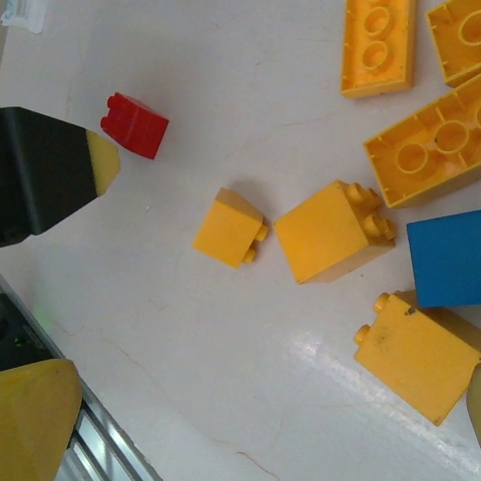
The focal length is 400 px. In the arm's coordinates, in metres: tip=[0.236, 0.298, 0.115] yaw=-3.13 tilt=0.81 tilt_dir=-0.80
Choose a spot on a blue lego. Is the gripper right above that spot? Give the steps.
Blue lego: pixel (474, 258)
Going straight down, the gripper lands at: (381, 341)
Offset right in the picture: about 0.033 m
Offset up in the picture: about 0.032 m
Picture right, in the arm's axes = (cos(yaw), sin(yaw)) = (cos(-3.13), sin(-3.13)) = (-1.000, -0.012)
Picture up, in the arm's axes = (-sin(yaw), cos(yaw)) = (0.012, -1.000)
Move = offset right * picture right + offset up * picture up = 0.033 * (-1.000, -0.012) + 0.032 * (0.012, -1.000) = (-0.033, -0.032) m
New position = tip + move = (0.236, 0.298) + (-0.033, -0.032) = (0.203, 0.266) m
Distance to move = sqrt((-0.033)^2 + (-0.032)^2) = 0.046 m
Lined up (within 0.02 m)? 0.046 >= 0.02, so no
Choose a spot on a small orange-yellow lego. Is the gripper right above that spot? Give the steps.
Small orange-yellow lego: pixel (231, 229)
Going straight down, the gripper lands at: (381, 341)
Offset right in the picture: about -0.086 m
Offset up in the picture: about 0.050 m
Picture right, in the arm's axes = (cos(yaw), sin(yaw)) = (cos(-3.13), sin(-3.13)) = (-1.000, -0.012)
Picture up, in the arm's axes = (-sin(yaw), cos(yaw)) = (0.012, -1.000)
Move = offset right * picture right + offset up * picture up = -0.086 * (-1.000, -0.012) + 0.050 * (0.012, -1.000) = (0.087, -0.049) m
New position = tip + move = (0.236, 0.298) + (0.087, -0.049) = (0.323, 0.249) m
Distance to move = sqrt(0.087^2 + (-0.049)^2) = 0.100 m
Lined up (within 0.02 m)? 0.100 >= 0.02, so no
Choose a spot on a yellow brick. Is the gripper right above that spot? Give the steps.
Yellow brick: pixel (334, 232)
Going straight down, the gripper lands at: (381, 341)
Offset right in the picture: about -0.021 m
Offset up in the picture: about 0.043 m
Picture right, in the arm's axes = (cos(yaw), sin(yaw)) = (cos(-3.13), sin(-3.13)) = (-1.000, -0.012)
Picture up, in the arm's axes = (-sin(yaw), cos(yaw)) = (0.012, -1.000)
Move = offset right * picture right + offset up * picture up = -0.021 * (-1.000, -0.012) + 0.043 * (0.012, -1.000) = (0.022, -0.043) m
New position = tip + move = (0.236, 0.298) + (0.022, -0.043) = (0.258, 0.255) m
Distance to move = sqrt(0.022^2 + (-0.043)^2) = 0.048 m
Lined up (within 0.02 m)? 0.048 >= 0.02, so no
